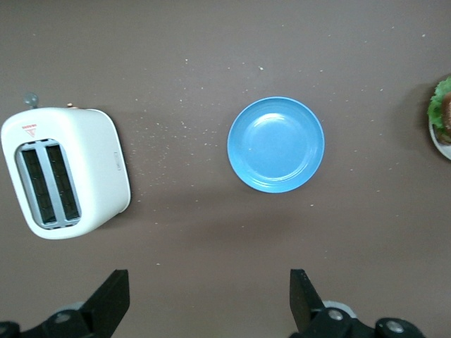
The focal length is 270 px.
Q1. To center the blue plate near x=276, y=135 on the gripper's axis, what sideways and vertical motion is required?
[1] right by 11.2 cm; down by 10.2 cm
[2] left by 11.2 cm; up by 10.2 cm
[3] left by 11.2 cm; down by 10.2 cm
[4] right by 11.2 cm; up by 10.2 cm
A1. 4

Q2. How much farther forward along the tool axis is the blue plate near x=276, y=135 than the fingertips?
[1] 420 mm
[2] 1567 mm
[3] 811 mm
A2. 1

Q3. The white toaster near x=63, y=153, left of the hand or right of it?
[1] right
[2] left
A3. 2

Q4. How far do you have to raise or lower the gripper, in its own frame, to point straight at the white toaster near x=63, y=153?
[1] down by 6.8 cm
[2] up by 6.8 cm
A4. 2

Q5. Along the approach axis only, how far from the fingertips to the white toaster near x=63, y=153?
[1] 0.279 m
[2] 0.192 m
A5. 1

